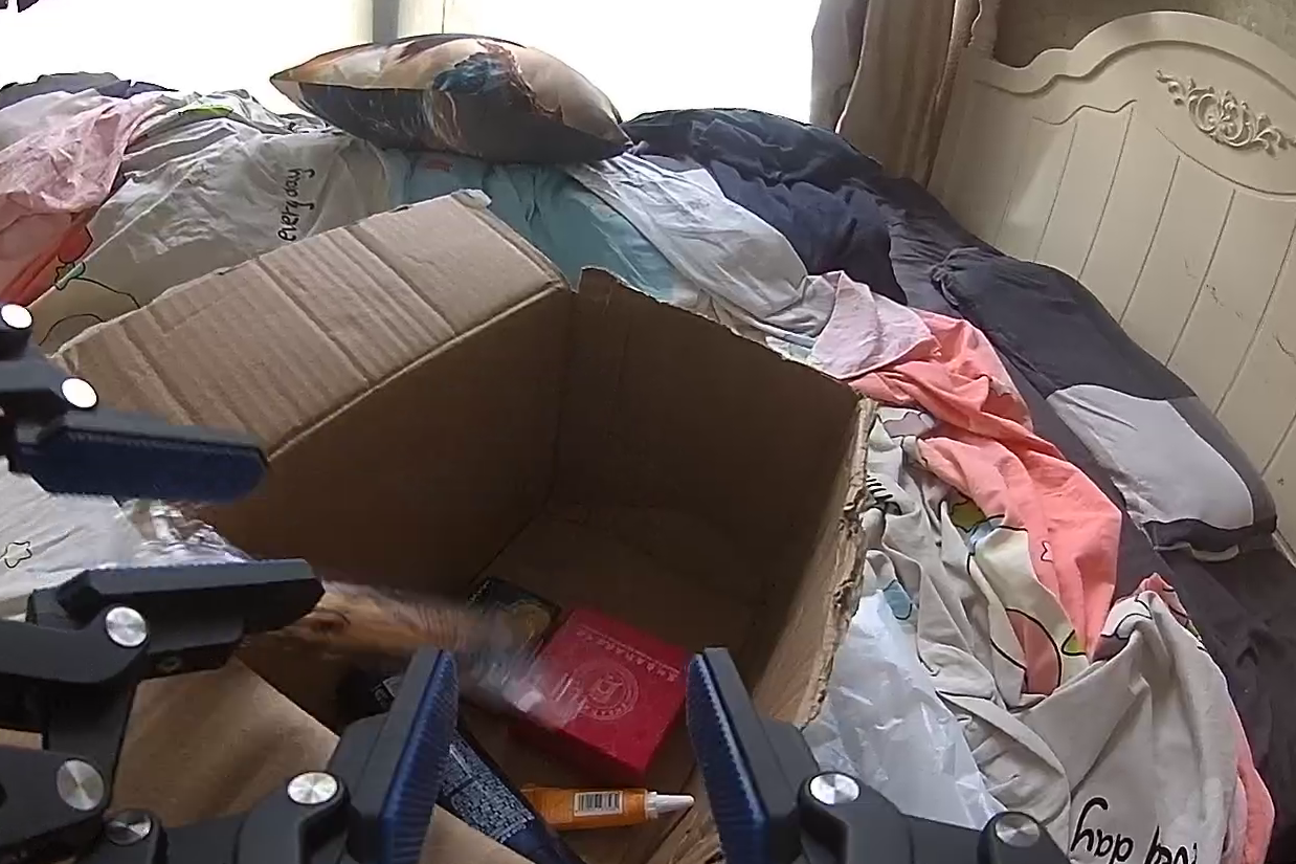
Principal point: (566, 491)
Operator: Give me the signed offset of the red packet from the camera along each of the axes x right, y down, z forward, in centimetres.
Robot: (1.6, 8.0, 27.9)
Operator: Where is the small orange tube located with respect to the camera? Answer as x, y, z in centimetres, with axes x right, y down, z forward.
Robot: (-0.4, 12.7, 25.0)
